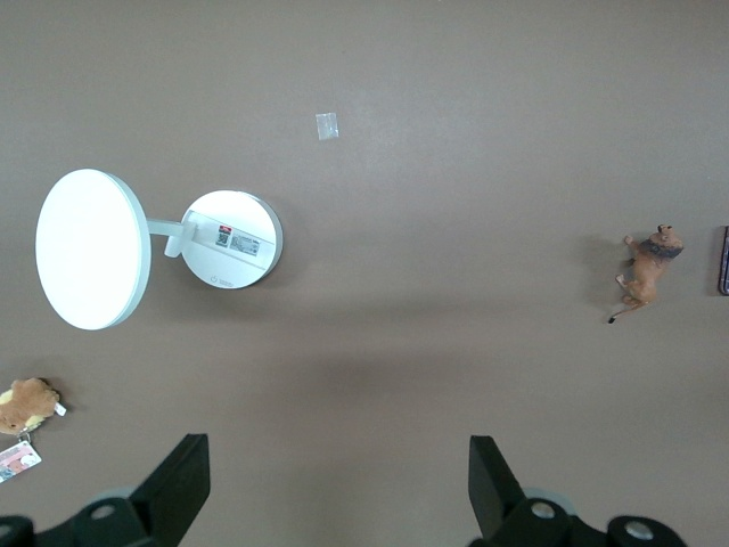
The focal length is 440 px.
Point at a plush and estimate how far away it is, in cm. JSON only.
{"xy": [29, 403], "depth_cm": 56.5}
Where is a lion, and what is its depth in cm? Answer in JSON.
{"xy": [662, 247], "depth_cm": 50.1}
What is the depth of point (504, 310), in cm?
56.6
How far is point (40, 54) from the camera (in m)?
0.527
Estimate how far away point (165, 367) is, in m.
0.587
